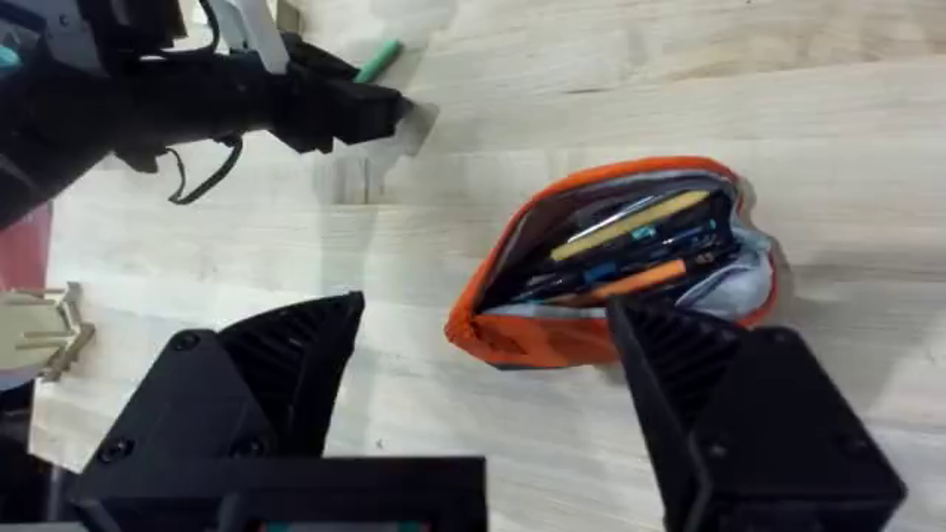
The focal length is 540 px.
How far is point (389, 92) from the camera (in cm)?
44.5
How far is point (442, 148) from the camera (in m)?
0.485
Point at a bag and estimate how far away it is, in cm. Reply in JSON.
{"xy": [631, 229], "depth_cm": 37.1}
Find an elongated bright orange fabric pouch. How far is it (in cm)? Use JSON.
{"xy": [518, 342], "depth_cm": 37.2}
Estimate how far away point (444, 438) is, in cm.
46.7
